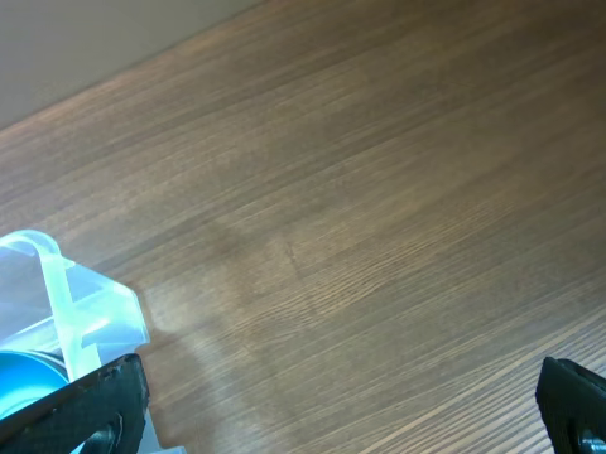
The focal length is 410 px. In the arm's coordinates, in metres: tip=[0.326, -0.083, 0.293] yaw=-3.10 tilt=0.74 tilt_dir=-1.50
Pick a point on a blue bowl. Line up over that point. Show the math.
Blue bowl: at (4, 380)
Where the gripper would land: (364, 361)
Offset right in the image ≈ -0.310 m
Offset up in the image ≈ -0.017 m
Image right, in the arm's axes = (cos(yaw), sin(yaw)) = (cos(-3.10), sin(-3.10)) = (-0.999, -0.042)
Image up, in the arm's axes = (-sin(yaw), cos(yaw)) = (0.042, -0.999)
Move = offset right × image right + offset up × image up = -0.310 × (-0.999, -0.042) + (-0.017) × (0.042, -0.999) = (0.309, 0.030) m
Target = tip + move = (0.326, -0.083) + (0.309, 0.030) = (0.635, -0.053) m
Length of the move = √(0.309² + 0.030²) = 0.310 m
Lined up before the move (within 0.02 m)? 0.310 ≥ 0.02, so no
